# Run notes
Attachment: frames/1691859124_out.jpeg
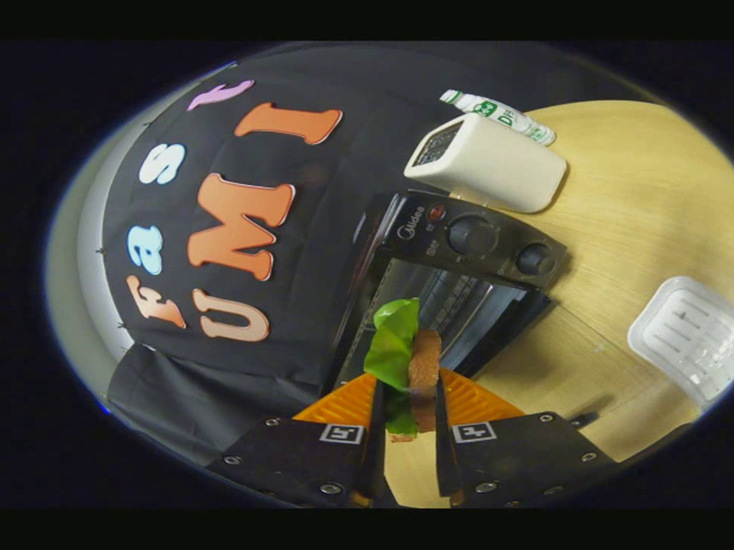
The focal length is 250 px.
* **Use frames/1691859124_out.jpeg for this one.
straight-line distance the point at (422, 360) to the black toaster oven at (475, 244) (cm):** 11.0
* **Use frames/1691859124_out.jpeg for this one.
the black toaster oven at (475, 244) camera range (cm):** 17.7
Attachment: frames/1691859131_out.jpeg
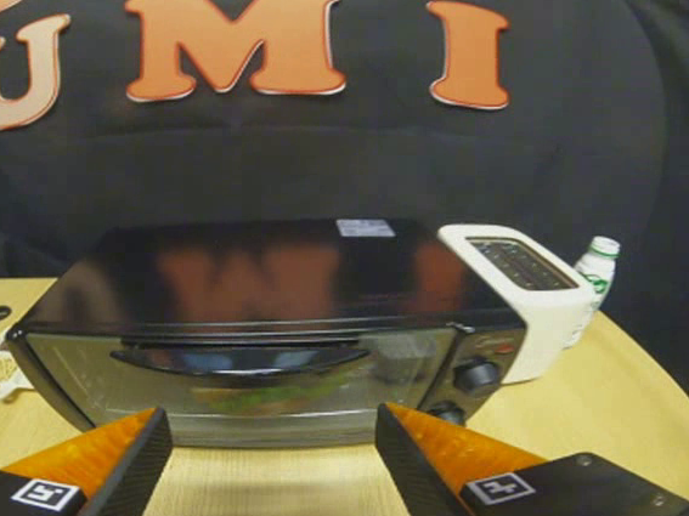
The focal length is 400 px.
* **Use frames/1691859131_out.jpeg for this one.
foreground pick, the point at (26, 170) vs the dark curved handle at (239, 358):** dark curved handle at (239, 358)
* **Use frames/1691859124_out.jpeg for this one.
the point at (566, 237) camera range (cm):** 20.0
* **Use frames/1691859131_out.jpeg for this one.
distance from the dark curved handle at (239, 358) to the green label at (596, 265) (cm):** 48.0
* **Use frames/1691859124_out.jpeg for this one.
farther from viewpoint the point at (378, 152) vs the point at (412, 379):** point at (378, 152)
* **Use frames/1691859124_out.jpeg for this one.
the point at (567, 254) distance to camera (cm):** 19.5
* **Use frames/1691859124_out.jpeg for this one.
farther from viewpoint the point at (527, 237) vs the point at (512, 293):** point at (512, 293)
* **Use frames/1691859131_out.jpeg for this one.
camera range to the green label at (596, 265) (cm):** 46.7
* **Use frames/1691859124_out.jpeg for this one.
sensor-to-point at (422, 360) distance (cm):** 12.5
